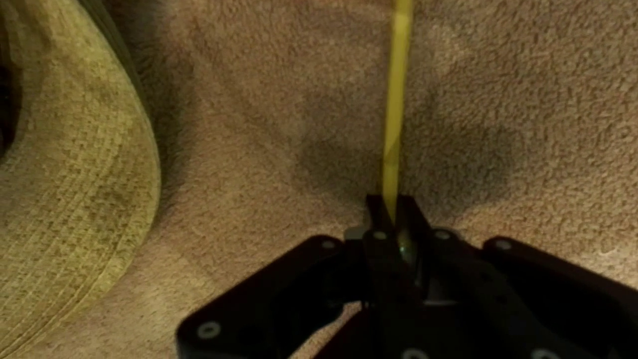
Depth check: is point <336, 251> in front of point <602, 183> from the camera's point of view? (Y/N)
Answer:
Y.
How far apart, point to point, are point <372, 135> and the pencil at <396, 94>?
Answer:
Close to 21 millimetres.
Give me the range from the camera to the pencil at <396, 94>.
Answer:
161 millimetres from the camera.
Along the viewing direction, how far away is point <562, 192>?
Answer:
Approximately 171 millimetres.
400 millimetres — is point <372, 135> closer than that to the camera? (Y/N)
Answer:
Y.
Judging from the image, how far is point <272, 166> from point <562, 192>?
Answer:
That's roughly 137 millimetres.
